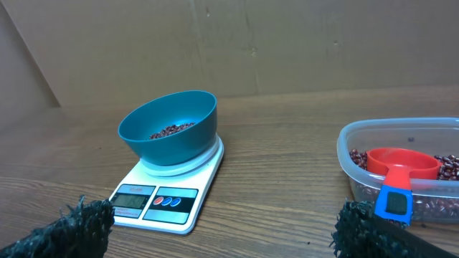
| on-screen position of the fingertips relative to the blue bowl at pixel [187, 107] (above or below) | below |
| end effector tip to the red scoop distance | 26.3 cm |
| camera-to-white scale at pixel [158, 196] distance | 34.4 cm |
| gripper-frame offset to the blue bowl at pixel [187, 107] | 8.2 cm to the left, 8.3 cm down and 36.7 cm forward |
